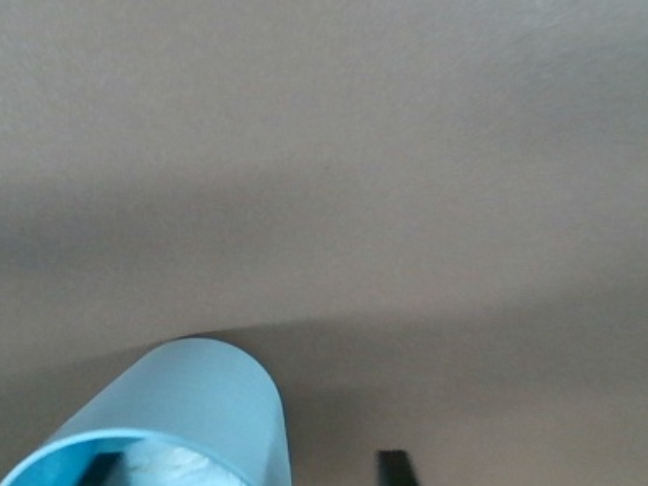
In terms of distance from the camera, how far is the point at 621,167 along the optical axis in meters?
0.204

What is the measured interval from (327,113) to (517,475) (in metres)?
0.142

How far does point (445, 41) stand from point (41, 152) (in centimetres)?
13.1

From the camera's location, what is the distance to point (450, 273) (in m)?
0.213

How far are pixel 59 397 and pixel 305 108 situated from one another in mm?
132

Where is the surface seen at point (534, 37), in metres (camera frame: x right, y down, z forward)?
(0.062, -0.061, 0.195)

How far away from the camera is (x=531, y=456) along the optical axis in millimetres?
229

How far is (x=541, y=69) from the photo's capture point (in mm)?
197

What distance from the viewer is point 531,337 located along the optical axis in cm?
21.8

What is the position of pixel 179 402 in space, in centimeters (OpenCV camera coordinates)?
(-3.5, 3.9, 15.6)

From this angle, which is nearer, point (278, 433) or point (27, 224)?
point (278, 433)

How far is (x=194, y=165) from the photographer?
0.205m

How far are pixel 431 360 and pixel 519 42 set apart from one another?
0.343 feet

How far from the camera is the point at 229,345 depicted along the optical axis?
21.9 cm

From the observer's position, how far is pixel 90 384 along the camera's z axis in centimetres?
22.3

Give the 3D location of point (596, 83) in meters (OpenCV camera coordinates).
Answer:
(0.082, -0.048, 0.198)

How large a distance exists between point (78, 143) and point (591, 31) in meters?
0.160

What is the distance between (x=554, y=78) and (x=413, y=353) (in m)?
0.098

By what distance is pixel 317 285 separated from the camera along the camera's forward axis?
0.214 m

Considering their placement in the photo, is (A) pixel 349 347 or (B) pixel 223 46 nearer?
(B) pixel 223 46
